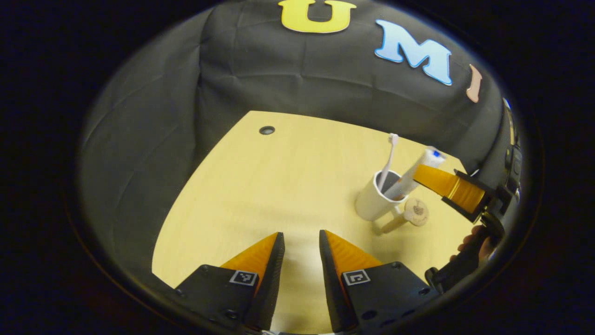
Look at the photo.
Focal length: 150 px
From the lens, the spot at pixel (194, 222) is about 25.9 centimetres away.
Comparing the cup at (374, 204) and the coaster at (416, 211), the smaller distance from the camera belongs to the cup.
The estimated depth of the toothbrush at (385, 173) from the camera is 25.1 centimetres.
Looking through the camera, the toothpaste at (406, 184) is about 19.6 centimetres away.
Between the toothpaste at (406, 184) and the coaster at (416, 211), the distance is 20.3 centimetres.
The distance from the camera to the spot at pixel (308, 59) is 44.4 centimetres.
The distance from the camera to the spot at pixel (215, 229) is 25.7 centimetres.
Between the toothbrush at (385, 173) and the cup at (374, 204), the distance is 7.2 centimetres.
